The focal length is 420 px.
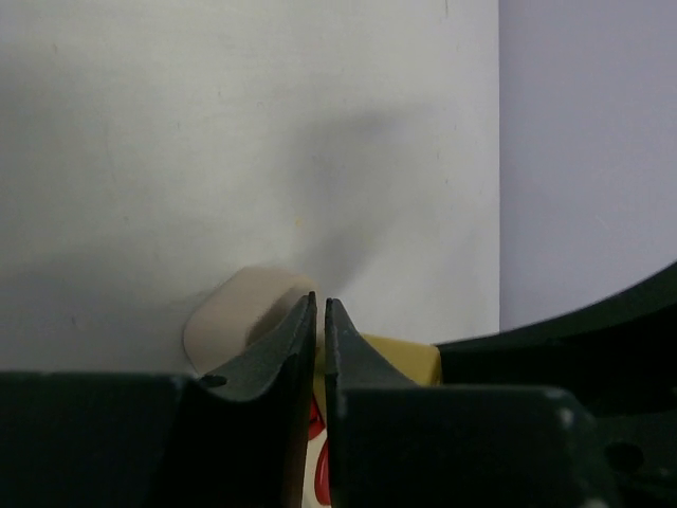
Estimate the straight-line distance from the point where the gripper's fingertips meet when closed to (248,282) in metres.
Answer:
0.030

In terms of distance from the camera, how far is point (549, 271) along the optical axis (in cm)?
71.2

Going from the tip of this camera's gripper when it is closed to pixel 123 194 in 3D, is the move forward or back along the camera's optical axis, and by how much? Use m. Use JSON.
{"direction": "back", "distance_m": 0.027}

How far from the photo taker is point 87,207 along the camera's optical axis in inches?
4.48

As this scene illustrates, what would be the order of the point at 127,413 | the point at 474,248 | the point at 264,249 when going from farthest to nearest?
the point at 474,248
the point at 264,249
the point at 127,413

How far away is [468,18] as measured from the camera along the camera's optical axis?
422 mm

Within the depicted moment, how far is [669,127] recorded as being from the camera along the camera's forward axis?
560mm

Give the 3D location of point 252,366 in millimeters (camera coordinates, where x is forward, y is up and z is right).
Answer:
(84, -22, -17)

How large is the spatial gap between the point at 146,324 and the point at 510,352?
12.1cm

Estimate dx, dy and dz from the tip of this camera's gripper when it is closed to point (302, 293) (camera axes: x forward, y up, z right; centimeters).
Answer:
(1.0, 0.4, -0.7)

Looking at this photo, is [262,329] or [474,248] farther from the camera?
[474,248]

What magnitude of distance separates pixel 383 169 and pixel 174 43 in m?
0.164

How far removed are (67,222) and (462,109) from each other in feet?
1.323

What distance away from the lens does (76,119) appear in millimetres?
110

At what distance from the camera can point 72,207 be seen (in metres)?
0.111

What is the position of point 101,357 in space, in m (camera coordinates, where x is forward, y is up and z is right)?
(0.120, -0.029, -0.069)

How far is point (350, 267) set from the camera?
0.246 metres

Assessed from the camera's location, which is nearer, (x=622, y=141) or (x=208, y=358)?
(x=208, y=358)

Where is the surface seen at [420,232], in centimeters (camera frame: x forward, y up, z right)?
(34.4, 2.0, 6.9)

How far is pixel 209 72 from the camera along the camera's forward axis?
0.146m

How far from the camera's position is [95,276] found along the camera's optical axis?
0.117 m

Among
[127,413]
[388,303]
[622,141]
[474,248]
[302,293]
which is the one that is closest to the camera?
[127,413]

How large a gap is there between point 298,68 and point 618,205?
62.3cm

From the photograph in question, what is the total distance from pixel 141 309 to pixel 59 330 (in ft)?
0.079

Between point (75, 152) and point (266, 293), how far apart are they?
0.072 meters

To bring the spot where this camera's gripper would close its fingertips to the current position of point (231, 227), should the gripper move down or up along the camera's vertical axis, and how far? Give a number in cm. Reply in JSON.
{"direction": "up", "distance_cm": 2.9}

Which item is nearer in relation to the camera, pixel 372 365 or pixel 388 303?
pixel 372 365
